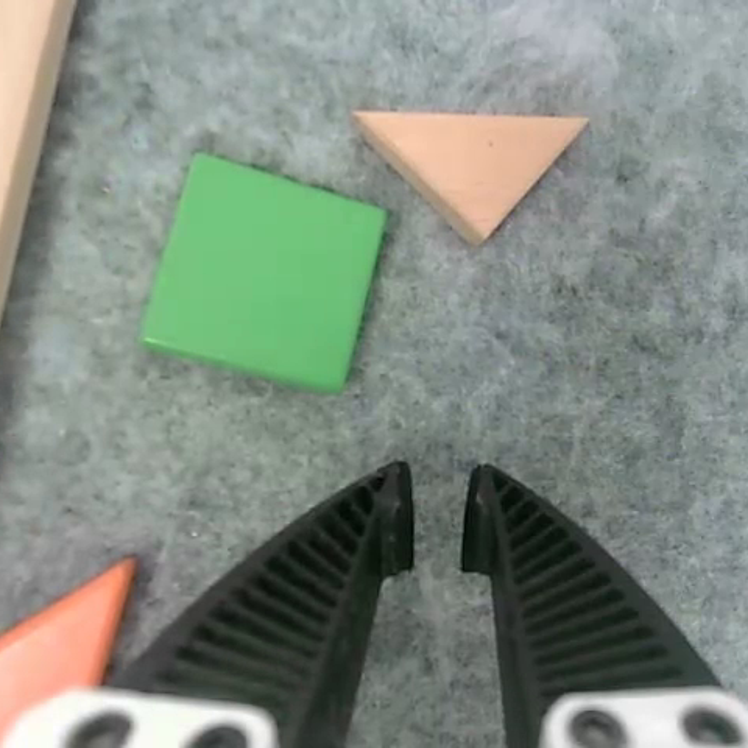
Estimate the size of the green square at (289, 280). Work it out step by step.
Actual span ≈ 3.3 cm
Edges: (168, 248), (365, 300)
Apparent span = √((365 - 168)² + (300 - 248)²) = 204 px
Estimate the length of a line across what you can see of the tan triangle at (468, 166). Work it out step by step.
Actual span ≈ 2.3 cm
Edges: (467, 239), (470, 115)
Apparent span = √((470 - 467)² + (239 - 115)²) = 124 px
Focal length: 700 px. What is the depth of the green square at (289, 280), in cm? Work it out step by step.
Depth = focal length · actual span / apparent span = 700 · 3.3 / 204 = 11.3 cm
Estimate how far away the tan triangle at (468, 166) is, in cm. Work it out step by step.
Depth = focal length · actual span / apparent span = 700 · 2.3 / 124 = 13.0 cm
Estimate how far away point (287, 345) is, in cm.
12.0
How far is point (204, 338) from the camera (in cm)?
11.7
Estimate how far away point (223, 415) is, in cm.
12.6
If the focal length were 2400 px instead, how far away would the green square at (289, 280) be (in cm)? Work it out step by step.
Depth = focal length · actual span / apparent span = 2400 · 3.3 / 204 = 38.8 cm
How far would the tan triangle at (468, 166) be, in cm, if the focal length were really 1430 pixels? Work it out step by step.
Depth = focal length · actual span / apparent span = 1430 · 2.3 / 124 = 26.5 cm
